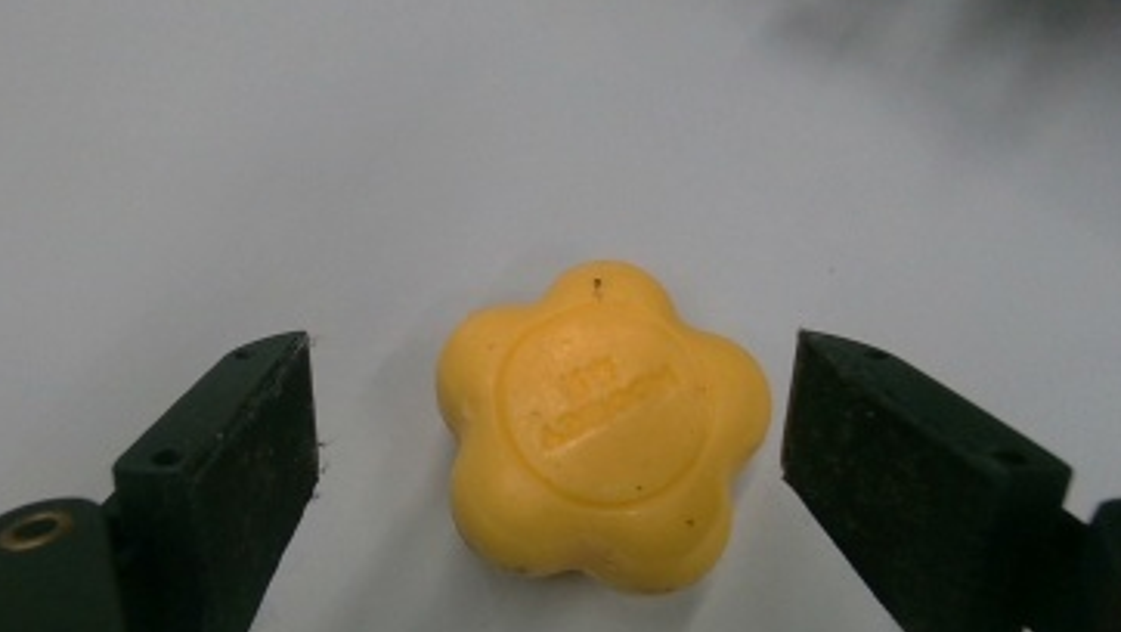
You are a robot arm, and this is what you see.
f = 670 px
### Looking at the picture, what's the actual width of the yellow flower-shaped soap (cm)? Round it. Reply in plain English.
It's about 6 cm across.

### What distance is the yellow flower-shaped soap from the camera at (cm)? Round it. Reply in plain English.
Looks like 12 cm.

